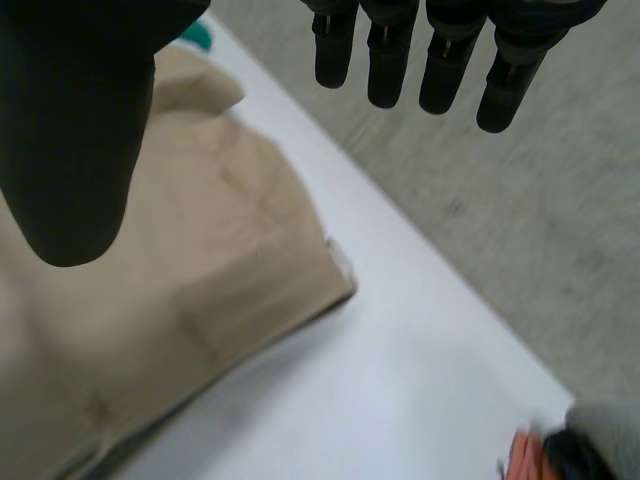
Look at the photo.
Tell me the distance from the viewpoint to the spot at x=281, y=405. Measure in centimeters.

26.5 centimeters.

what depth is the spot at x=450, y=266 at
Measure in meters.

0.653 meters.

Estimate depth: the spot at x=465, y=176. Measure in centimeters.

62.0 centimeters.

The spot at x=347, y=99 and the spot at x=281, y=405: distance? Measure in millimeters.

566 millimeters.

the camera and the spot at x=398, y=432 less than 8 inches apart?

No.

